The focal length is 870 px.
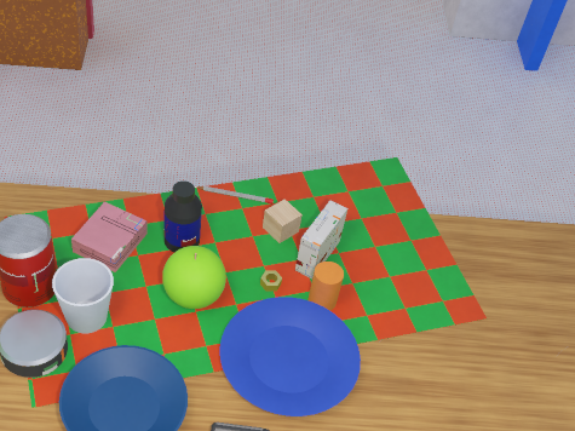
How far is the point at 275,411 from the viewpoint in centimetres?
105.2

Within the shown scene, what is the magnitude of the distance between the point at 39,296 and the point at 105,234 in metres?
0.131

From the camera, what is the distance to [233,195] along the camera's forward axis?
1300 mm

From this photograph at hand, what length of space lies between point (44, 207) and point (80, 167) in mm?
1093

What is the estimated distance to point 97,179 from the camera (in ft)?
7.522

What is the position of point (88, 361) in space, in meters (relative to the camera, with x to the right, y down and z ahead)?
(-0.246, 0.181, 1.060)

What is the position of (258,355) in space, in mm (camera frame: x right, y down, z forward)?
(-37, 180, 1116)

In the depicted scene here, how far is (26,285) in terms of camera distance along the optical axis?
3.566 feet

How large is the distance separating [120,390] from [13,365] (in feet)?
0.438

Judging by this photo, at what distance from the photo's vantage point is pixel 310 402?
107.0 centimetres

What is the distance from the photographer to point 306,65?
2.713m

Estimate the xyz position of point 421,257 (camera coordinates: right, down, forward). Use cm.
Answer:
(19.1, 6.0, 126.7)

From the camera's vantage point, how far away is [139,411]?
1041 mm

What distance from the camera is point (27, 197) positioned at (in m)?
1.256

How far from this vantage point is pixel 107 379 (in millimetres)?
1064

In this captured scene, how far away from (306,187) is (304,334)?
275mm
